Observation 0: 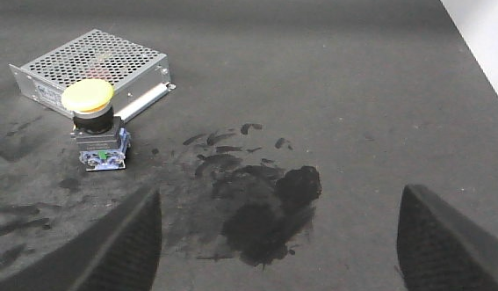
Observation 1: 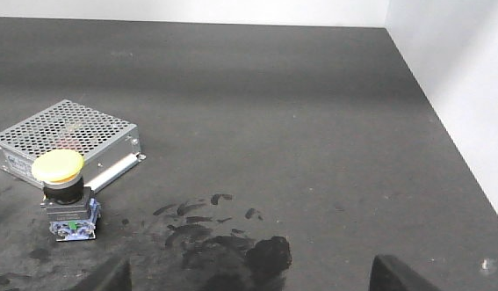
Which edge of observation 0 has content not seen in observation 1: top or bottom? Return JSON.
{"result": "bottom"}
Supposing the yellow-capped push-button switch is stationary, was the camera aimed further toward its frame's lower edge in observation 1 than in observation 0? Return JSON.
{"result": "no"}
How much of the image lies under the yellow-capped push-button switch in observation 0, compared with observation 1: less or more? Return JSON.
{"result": "more"}
